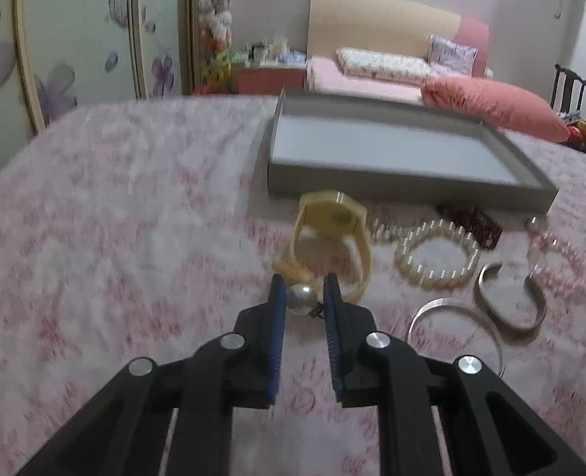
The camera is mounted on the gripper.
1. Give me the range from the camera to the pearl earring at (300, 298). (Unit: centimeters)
The camera is 12.9 centimeters from the pearl earring at (300, 298).
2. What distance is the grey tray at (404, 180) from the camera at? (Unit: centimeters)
About 24.3 centimeters from the camera.
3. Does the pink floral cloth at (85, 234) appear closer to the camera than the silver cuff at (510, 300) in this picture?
no
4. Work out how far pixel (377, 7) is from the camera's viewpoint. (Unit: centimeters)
Depth: 162.5 centimeters.
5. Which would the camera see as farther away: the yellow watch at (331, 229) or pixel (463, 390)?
Probably the yellow watch at (331, 229).
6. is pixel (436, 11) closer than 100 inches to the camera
yes
